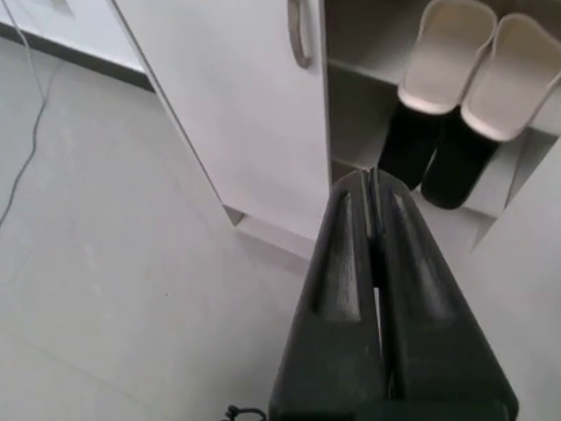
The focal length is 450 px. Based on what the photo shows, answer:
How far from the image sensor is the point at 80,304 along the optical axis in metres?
1.196

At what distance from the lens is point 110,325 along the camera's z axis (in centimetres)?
116.0

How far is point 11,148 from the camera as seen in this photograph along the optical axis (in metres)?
1.438

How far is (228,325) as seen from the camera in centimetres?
110.6

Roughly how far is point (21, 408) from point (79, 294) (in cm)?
28.1

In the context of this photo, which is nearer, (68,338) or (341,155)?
(341,155)

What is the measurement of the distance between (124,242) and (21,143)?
19.86 inches

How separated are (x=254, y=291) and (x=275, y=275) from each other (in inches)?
2.53

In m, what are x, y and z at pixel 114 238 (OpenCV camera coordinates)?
(-0.439, 0.075, 1.254)

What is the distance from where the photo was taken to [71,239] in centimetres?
127.5

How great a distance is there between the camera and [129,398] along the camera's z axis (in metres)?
1.081

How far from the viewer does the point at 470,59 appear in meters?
0.541

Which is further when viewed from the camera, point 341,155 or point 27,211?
point 27,211

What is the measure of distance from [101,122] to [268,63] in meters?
1.070

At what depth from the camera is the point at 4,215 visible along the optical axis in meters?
1.344

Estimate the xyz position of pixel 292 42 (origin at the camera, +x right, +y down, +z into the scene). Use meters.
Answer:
(0.013, -0.167, 0.442)

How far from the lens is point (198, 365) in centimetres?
108.2

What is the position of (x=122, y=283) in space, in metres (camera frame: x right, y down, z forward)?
(-0.400, 0.187, 1.198)

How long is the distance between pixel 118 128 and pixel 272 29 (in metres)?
1.063

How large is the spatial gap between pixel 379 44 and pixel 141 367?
91.1 centimetres

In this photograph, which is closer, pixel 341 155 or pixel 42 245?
pixel 341 155
